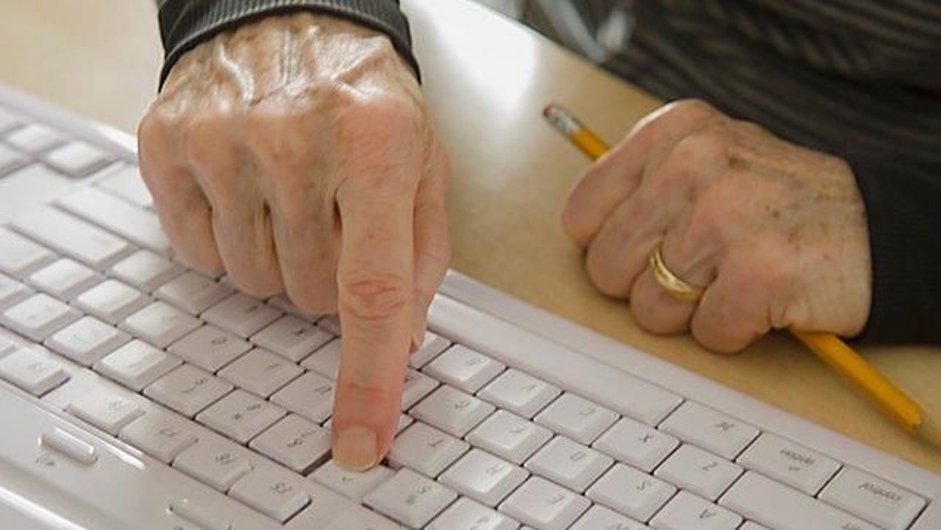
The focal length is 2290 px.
I want to know how far the keyboard key @ (556, 364) is from the camera. Tell me briefly. Estimated at 714 millimetres.
Does the yellow pencil @ (810, 339) lie beyond 1000 millimetres of the camera? nope
What distance separates the spot at pixel (688, 149) from the camera? Tell me briefly. About 773 millimetres from the camera.
